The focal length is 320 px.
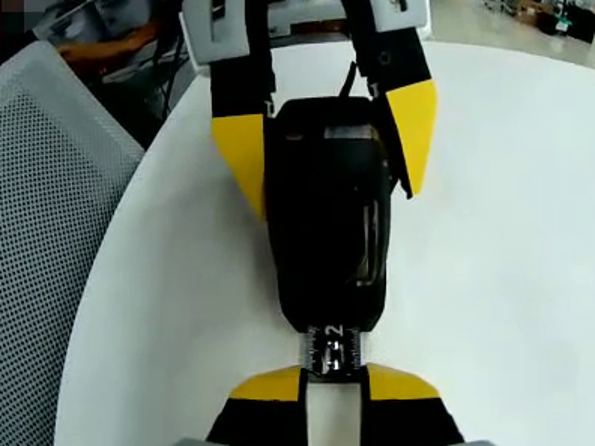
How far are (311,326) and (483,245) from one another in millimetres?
111

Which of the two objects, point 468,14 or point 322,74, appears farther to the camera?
point 468,14

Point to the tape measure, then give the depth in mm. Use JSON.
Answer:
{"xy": [326, 224], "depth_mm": 107}

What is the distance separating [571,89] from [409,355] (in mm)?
416

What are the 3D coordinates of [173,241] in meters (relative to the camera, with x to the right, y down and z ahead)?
(-0.082, 0.012, 0.198)

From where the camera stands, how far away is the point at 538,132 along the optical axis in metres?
0.221

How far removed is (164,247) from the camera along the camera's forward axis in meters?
0.196

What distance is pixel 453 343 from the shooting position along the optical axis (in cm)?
13.2

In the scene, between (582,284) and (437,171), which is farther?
(437,171)

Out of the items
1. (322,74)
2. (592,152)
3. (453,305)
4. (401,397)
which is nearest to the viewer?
(401,397)

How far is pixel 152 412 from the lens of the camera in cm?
12.9

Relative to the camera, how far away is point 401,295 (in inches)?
6.02

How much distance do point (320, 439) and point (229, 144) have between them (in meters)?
0.128

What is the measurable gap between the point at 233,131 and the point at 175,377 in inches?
4.80

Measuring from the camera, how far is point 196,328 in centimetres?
15.7

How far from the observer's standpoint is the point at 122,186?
0.259 m

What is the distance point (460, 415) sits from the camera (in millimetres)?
109

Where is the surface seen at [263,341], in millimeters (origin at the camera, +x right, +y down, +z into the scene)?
(-18, 58, 148)
